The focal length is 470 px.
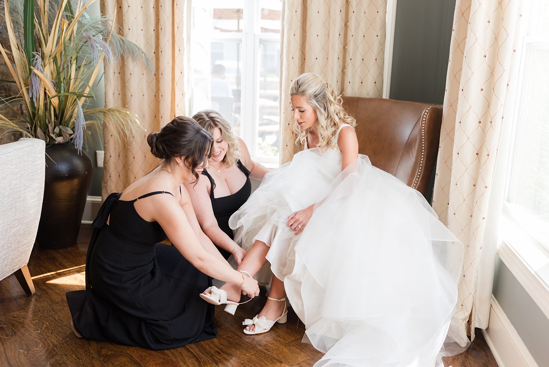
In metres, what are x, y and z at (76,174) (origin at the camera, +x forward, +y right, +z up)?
(2.97, -1.26, 0.06)

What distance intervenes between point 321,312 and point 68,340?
111cm

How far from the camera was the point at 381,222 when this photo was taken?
1.97 metres

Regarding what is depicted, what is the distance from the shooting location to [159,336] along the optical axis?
1.99 m

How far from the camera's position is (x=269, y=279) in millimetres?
2433

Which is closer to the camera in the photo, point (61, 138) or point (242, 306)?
point (242, 306)

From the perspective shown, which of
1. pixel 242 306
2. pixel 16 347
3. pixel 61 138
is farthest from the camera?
pixel 61 138

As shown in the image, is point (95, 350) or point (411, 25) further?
point (411, 25)

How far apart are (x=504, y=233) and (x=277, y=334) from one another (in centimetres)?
111

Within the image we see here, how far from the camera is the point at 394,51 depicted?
9.94 ft

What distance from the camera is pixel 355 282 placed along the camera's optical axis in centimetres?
186

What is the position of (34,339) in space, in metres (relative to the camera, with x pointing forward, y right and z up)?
(2.04, -1.05, -0.68)

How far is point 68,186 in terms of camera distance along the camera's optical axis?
297cm

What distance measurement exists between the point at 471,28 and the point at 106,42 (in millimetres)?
2226

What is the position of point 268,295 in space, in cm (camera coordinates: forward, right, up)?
(233, -3, -56)

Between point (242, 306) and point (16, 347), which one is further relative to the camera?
point (242, 306)

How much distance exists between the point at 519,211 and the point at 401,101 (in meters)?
0.90

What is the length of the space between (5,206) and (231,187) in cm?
106

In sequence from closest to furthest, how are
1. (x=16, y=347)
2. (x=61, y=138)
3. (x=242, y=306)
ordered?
(x=16, y=347) → (x=242, y=306) → (x=61, y=138)

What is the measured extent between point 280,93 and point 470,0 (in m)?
1.36

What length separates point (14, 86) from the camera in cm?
326

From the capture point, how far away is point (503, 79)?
1893mm

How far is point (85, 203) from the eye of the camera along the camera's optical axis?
3.30 metres
